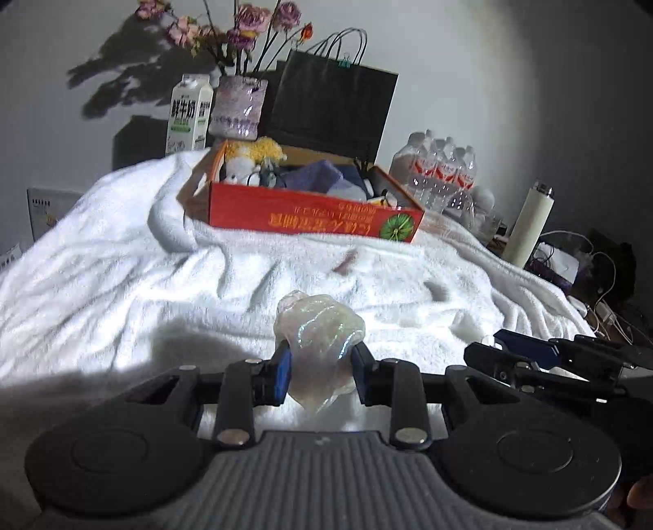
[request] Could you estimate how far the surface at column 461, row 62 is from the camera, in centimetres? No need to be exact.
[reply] Approximately 60 centimetres.
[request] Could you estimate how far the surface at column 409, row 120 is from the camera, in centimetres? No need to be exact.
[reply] Approximately 69 centimetres.
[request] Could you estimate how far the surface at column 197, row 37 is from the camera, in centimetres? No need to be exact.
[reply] Approximately 44 centimetres.
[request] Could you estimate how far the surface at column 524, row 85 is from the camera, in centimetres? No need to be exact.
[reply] Approximately 61 centimetres.
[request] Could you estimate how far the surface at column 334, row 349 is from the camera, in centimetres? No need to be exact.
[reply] Approximately 14 centimetres.
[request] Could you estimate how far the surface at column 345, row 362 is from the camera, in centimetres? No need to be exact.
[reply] Approximately 14 centimetres.
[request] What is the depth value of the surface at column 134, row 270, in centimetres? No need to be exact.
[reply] Approximately 26 centimetres.
